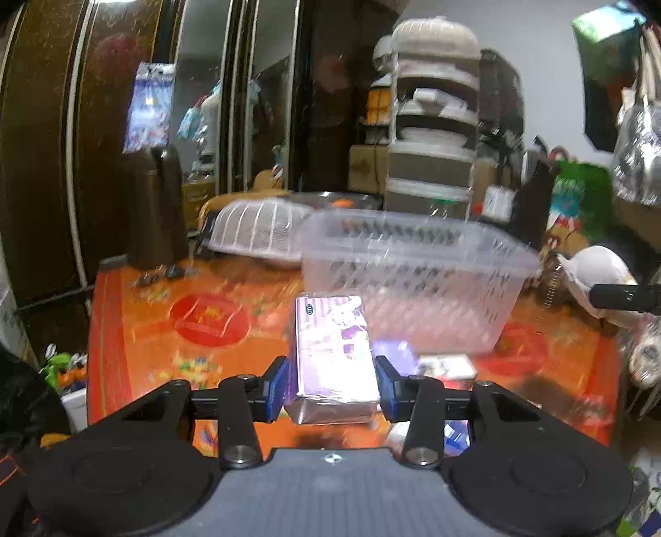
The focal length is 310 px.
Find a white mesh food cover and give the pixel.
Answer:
(256, 227)

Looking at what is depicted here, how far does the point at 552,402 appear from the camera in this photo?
0.263m

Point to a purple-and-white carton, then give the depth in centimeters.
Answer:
(333, 351), 14.3 centimeters

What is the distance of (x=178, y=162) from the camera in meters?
0.557

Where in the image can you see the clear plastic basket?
[413, 281]

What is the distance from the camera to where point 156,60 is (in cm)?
73.8

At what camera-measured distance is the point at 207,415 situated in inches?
3.51

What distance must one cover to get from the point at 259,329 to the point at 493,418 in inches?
13.79

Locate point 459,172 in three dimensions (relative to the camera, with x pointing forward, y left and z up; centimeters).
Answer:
(67.3, -31.9, 29.4)

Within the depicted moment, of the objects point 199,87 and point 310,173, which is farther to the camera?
point 199,87

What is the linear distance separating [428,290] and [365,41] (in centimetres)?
163.4

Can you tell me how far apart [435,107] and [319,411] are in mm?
712

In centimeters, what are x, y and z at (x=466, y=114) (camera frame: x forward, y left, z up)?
(60.3, -33.0, 43.0)

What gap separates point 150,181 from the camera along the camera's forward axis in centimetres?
51.8

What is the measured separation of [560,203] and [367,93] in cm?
108.6

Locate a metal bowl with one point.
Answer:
[339,200]

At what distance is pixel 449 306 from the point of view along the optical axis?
0.317 meters

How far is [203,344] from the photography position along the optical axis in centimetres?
35.0

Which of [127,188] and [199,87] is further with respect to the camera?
[199,87]

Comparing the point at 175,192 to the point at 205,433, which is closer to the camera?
the point at 205,433

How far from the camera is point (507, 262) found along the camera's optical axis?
0.278 metres
